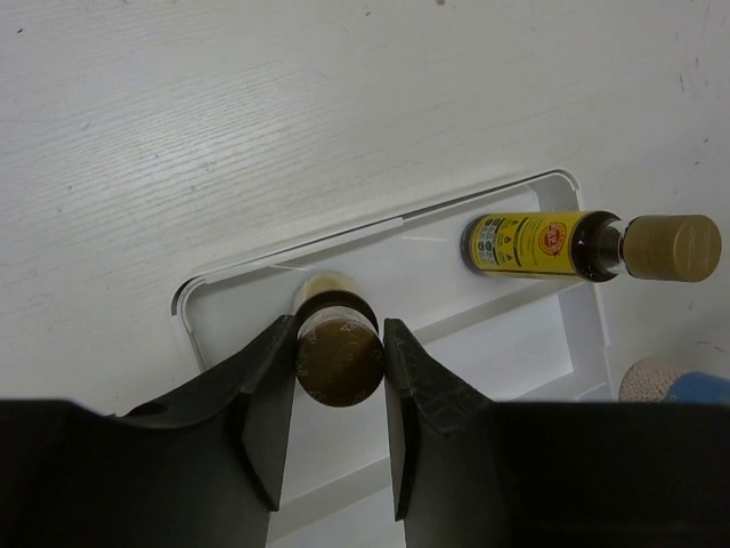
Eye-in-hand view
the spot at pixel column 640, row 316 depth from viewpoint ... 38.1 centimetres
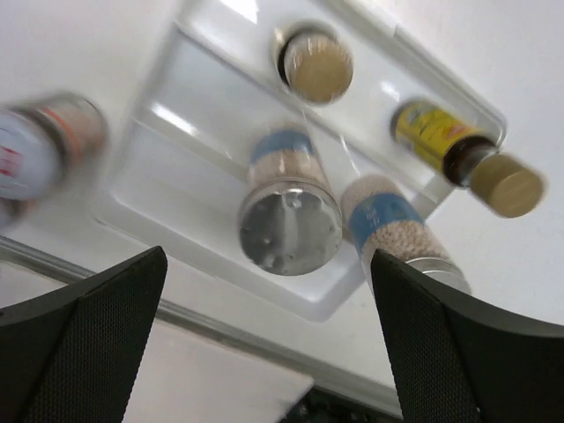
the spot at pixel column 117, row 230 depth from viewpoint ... 32.0 centimetres
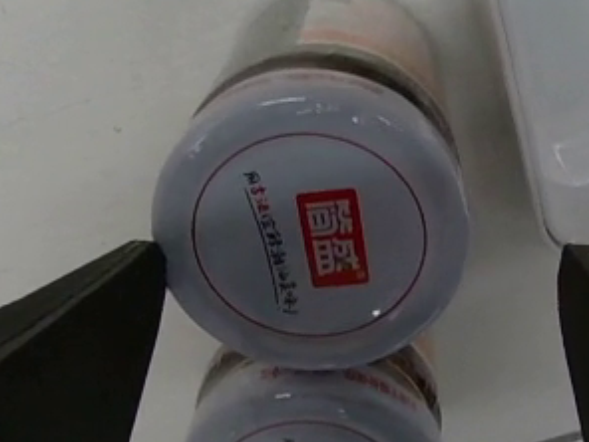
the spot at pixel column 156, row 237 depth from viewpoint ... 15.4 centimetres
